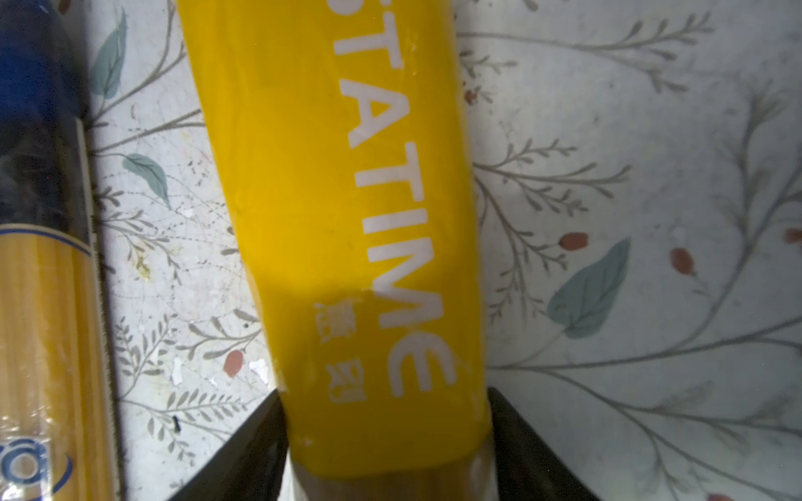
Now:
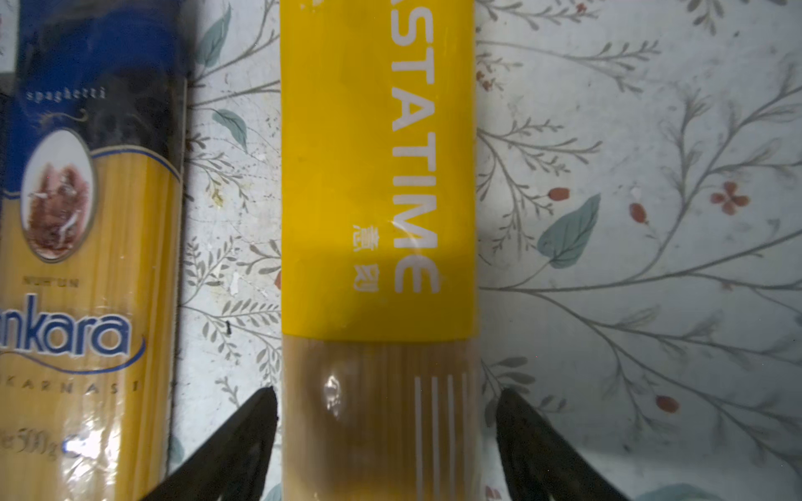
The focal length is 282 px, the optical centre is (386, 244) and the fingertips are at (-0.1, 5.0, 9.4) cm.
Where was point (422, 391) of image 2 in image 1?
out of view
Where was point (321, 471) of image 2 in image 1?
out of view
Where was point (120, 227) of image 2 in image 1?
[15, 330]
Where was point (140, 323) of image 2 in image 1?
[60, 440]
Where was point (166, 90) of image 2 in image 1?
[48, 142]
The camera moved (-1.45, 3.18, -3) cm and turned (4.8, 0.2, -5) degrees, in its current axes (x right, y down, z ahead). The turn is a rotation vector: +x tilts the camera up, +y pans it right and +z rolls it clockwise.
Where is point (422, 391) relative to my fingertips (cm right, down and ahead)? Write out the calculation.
Same point in image 1: out of view, so can't triangulate
Depth by eye ≈ 9.3 cm
Right of the camera ≈ 1.2 cm
Down from the camera ≈ 4.6 cm
From the fingertips = (right, down, depth) - fingertips = (1.2, 4.6, 9.3) - (-0.1, 5.0, 9.4) = (1.3, -0.4, -0.1) cm
If I closed now, would that point be between the fingertips? yes
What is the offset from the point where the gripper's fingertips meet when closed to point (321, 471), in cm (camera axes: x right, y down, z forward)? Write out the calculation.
Same point in image 1: out of view, so can't triangulate
Depth by eye ≈ 9.3 cm
Right of the camera ≈ -2.1 cm
Down from the camera ≈ 7.1 cm
From the fingertips = (right, down, depth) - fingertips = (-2.1, 7.1, 9.3) - (-0.1, 5.0, 9.4) = (-2.0, 2.1, -0.1) cm
If I closed now, would that point be between the fingertips? maybe
